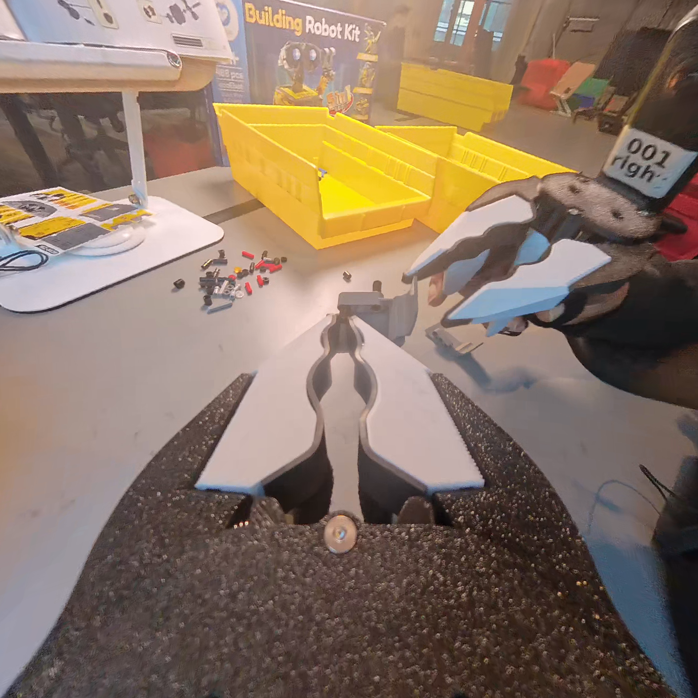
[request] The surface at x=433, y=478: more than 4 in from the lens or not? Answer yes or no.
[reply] no
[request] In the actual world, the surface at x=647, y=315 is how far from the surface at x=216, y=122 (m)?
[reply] Somewhere around 0.654 m.
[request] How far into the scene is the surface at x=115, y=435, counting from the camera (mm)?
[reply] Around 197 mm.
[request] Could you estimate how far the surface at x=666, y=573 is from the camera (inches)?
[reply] Around 7.3 in.
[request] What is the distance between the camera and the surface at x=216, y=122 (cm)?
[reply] Estimated at 50.6 cm.
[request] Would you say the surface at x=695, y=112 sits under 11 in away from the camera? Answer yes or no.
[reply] yes
